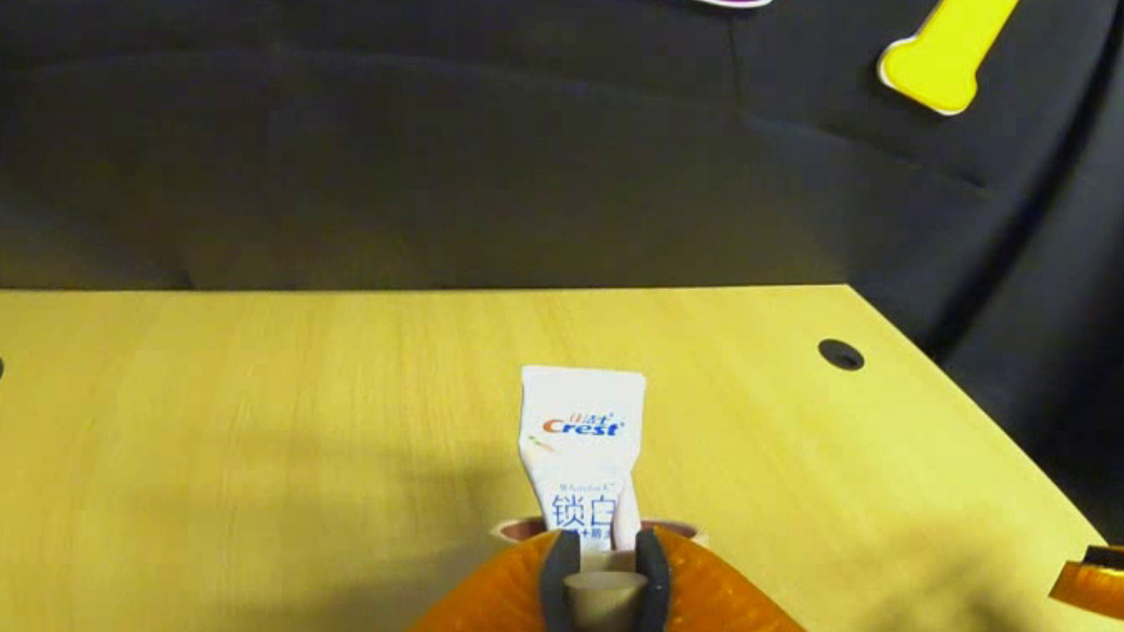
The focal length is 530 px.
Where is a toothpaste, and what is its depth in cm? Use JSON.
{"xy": [582, 471], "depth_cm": 15.3}
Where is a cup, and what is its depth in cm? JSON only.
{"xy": [604, 589], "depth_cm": 10.3}
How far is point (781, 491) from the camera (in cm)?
36.3
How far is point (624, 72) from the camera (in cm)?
35.4
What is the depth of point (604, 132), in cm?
39.3
